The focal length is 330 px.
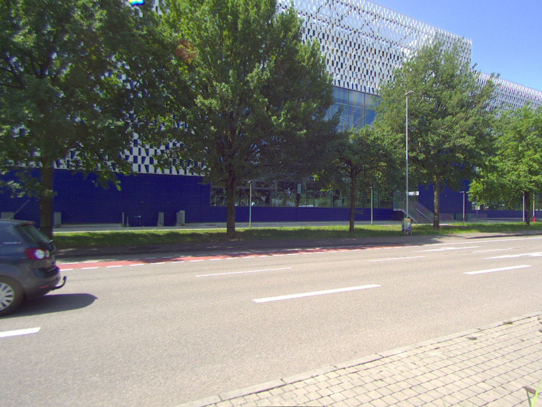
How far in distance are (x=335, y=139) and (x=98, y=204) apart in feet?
75.1

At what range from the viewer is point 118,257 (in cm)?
1345

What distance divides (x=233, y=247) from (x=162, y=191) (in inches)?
779

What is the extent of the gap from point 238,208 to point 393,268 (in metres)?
29.1

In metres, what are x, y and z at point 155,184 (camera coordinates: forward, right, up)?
(33.91, -11.36, 1.80)

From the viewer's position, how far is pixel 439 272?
27.6 ft

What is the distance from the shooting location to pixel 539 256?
1125cm

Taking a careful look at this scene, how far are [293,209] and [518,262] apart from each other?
30.9 m

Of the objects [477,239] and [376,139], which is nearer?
[477,239]

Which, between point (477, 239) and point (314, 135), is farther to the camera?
point (314, 135)

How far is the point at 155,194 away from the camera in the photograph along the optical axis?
3390cm

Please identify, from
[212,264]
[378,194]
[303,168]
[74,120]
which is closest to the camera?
[212,264]

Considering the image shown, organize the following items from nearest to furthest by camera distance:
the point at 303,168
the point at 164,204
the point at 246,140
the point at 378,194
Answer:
1. the point at 246,140
2. the point at 303,168
3. the point at 164,204
4. the point at 378,194

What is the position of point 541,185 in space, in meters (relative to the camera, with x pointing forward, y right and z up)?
(34.60, 29.66, 1.95)

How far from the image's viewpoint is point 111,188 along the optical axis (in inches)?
1274

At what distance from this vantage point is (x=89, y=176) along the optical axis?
31.6 m

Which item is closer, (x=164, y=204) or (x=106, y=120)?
(x=106, y=120)

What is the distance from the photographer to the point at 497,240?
18.4 metres

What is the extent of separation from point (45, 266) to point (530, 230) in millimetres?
33120

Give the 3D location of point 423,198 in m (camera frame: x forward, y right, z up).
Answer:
(49.60, 23.48, 0.70)

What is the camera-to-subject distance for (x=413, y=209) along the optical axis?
43.2 meters

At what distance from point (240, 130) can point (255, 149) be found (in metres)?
4.12

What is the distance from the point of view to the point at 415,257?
11.5m
